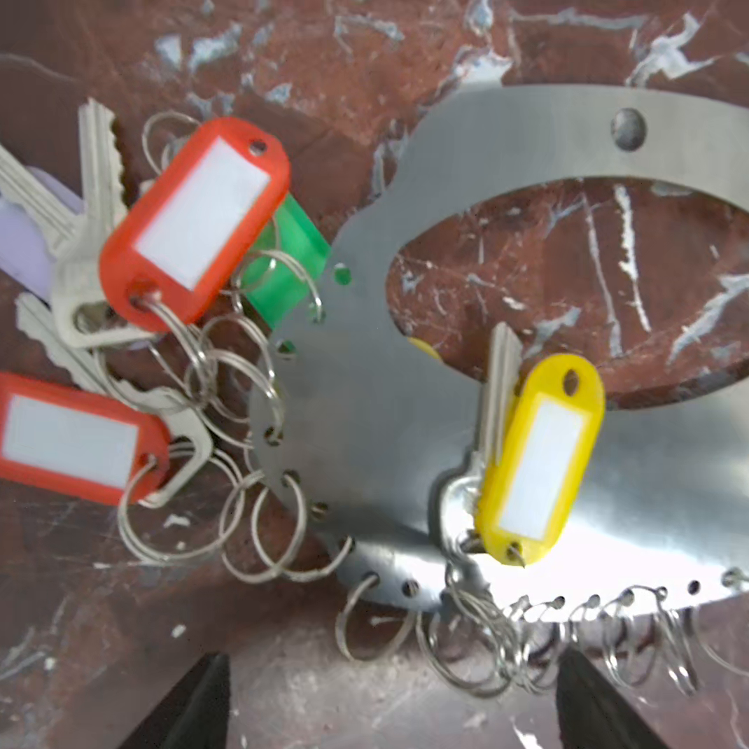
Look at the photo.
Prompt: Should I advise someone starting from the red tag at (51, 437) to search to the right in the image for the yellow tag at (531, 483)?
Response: Yes.

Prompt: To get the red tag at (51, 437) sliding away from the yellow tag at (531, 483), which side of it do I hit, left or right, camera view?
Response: Right.

